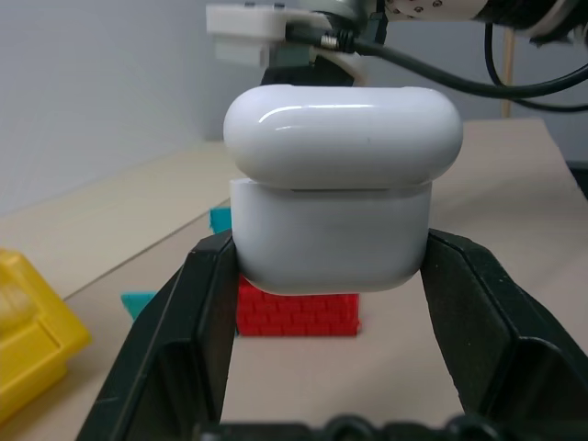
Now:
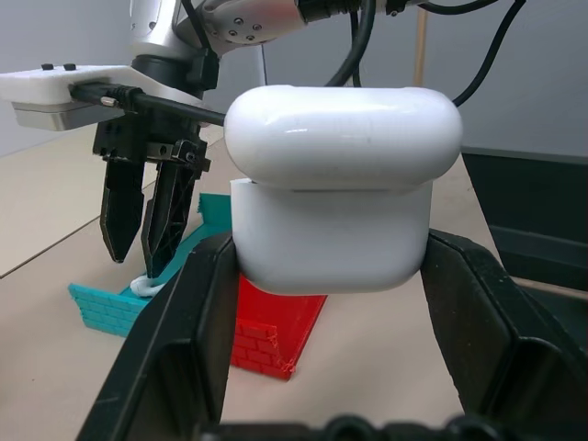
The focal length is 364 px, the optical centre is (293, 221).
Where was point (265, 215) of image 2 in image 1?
moved
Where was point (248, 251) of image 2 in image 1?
moved
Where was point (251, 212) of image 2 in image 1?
moved
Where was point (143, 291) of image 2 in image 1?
hidden
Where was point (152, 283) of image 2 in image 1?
hidden
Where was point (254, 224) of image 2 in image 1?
moved
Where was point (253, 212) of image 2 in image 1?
moved
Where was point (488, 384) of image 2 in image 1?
on the gripper
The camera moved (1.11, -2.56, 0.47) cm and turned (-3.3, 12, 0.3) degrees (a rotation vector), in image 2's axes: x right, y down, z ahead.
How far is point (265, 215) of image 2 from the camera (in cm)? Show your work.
Match in image 1: it moved, so can't triangulate
Depth: about 8.4 cm
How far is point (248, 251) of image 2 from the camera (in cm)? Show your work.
Match in image 1: it moved, so can't triangulate
Depth: about 8.7 cm
